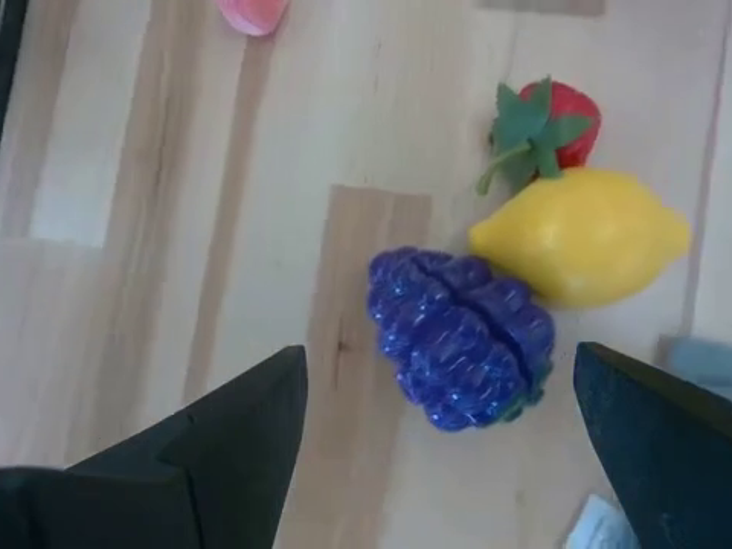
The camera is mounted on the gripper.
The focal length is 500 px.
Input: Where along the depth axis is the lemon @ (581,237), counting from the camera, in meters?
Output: 0.14 m
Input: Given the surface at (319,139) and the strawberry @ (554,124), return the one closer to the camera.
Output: The strawberry @ (554,124)
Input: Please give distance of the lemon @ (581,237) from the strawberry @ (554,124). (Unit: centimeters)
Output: 4 cm
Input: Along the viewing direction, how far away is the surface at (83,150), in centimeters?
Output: 20 cm
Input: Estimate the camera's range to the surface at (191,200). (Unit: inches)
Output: 8 in
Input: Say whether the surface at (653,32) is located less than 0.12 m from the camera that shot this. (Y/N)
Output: N
